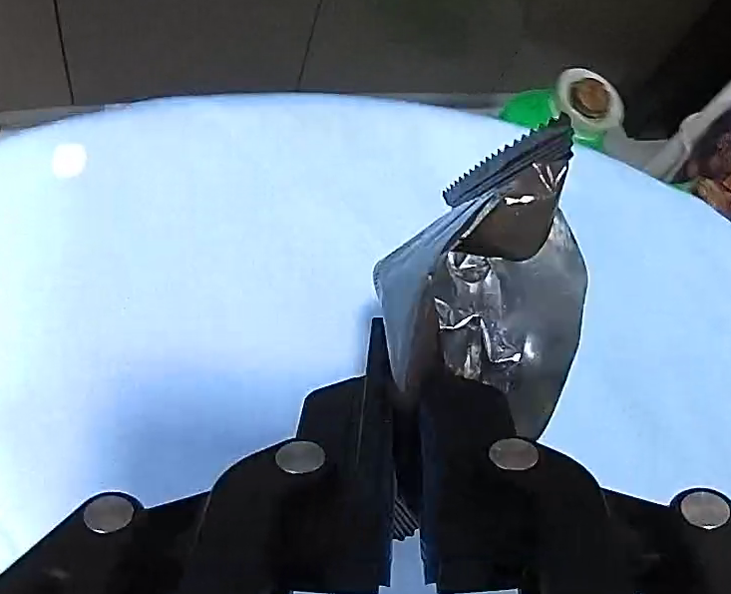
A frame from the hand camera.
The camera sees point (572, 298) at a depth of 111mm.
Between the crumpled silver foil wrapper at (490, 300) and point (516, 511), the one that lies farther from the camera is the crumpled silver foil wrapper at (490, 300).
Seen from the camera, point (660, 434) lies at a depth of 162mm.
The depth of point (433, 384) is 103mm.
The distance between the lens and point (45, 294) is 134mm.
